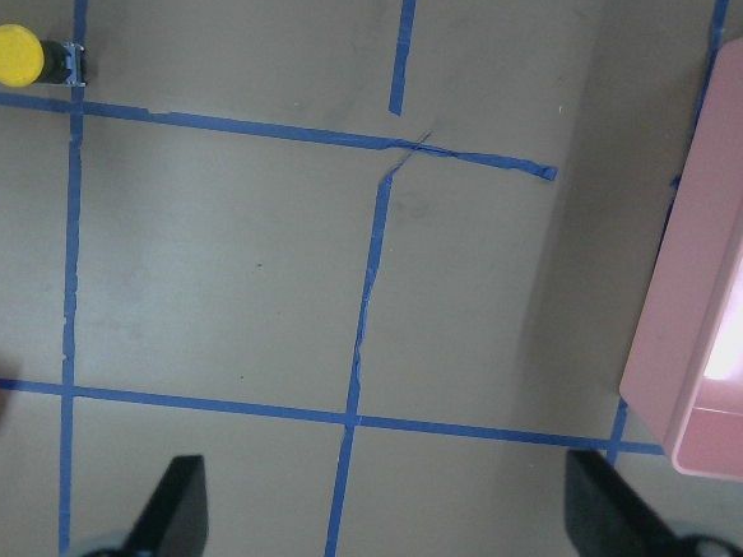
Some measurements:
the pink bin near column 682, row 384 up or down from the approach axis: Down.
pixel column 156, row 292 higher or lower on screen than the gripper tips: Higher.
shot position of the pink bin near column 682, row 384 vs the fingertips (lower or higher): Higher.
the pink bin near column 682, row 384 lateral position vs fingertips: 23 cm right.
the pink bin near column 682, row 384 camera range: 41 cm.
